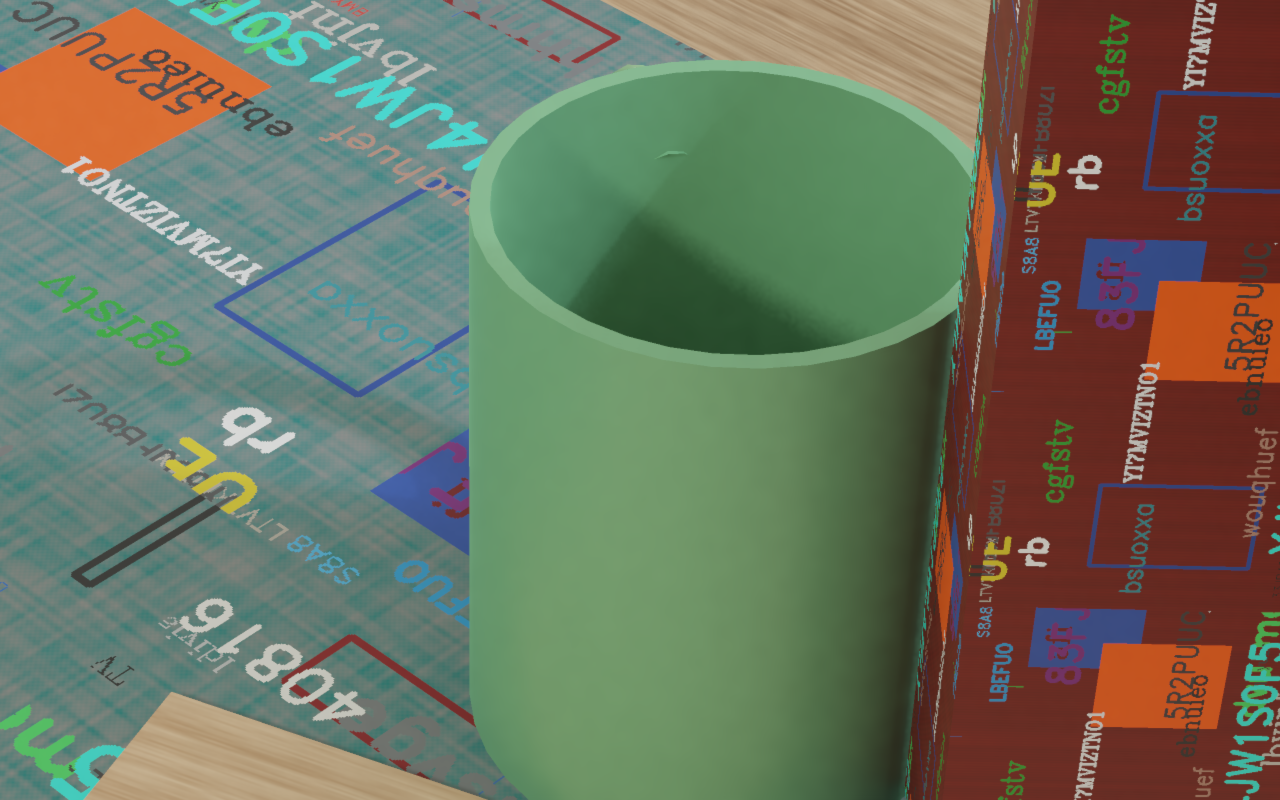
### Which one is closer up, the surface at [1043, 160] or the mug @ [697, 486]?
That would be the surface at [1043, 160].

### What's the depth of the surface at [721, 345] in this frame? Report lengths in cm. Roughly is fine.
It's 55 cm away.

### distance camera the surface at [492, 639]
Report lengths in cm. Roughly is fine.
Its depth is about 52 cm.

